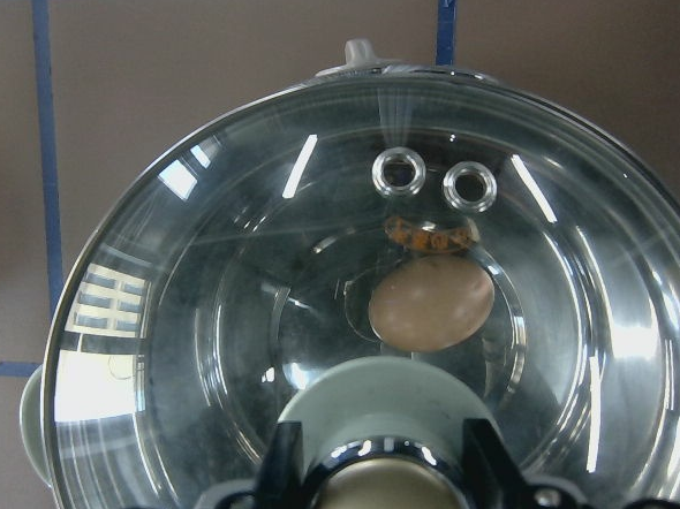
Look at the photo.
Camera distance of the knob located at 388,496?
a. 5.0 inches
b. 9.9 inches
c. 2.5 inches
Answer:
a
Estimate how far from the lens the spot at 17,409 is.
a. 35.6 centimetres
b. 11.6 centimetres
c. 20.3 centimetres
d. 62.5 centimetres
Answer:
a
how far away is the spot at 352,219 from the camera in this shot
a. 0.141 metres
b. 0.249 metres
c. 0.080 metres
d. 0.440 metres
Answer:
b
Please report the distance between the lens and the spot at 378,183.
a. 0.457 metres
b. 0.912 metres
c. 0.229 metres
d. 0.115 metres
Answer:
c
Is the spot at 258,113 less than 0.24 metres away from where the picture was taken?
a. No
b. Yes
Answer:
b
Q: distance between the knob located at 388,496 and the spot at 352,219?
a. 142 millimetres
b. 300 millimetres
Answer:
a
